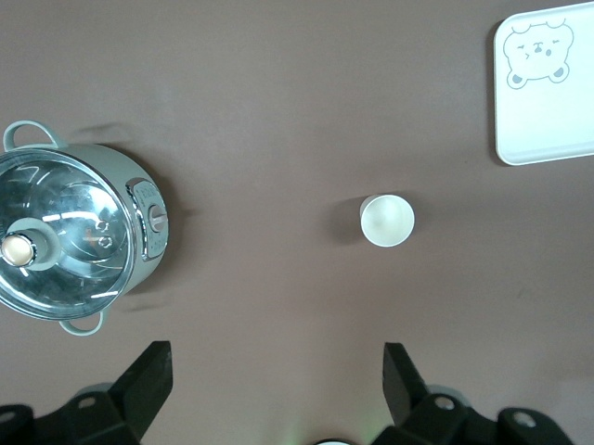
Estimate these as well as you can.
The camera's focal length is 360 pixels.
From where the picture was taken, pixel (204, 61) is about 0.557 meters away.
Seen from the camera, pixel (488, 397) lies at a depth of 0.676 meters.
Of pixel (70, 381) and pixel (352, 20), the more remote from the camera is pixel (70, 381).
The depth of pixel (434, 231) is 0.609 meters.
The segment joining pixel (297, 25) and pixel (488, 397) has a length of 0.738 meters.
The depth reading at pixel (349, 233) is 0.613 meters.
